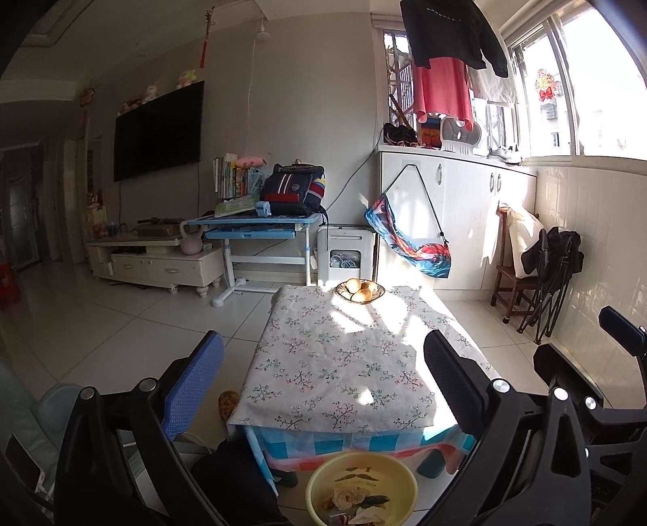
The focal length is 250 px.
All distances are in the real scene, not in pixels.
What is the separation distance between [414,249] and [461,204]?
43.7 centimetres

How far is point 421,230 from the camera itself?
145.5 centimetres

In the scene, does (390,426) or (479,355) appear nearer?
(390,426)

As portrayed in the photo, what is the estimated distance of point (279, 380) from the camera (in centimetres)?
41.9

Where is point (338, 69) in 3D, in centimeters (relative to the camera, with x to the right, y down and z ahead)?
(11.8, -138.8, 140.2)

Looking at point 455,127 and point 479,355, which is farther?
point 455,127

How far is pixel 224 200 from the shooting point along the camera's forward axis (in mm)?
1627

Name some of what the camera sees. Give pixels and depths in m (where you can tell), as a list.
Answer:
- low table (324, 364): 0.470 m
- yellow basin (361, 486)
- fruit bowl (364, 284): 0.778 m

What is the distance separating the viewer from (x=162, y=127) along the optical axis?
1.592 m

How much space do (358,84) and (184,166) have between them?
1513mm

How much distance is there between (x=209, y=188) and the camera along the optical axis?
1783 mm

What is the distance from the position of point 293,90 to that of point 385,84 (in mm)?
683

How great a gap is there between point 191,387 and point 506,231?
183.1 cm

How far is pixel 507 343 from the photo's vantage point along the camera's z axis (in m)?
1.052

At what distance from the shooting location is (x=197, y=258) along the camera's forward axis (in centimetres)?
156.0

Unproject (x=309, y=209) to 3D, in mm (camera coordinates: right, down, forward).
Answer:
(-67, -289, 1336)

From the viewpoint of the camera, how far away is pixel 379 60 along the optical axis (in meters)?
1.371

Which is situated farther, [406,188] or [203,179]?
[203,179]
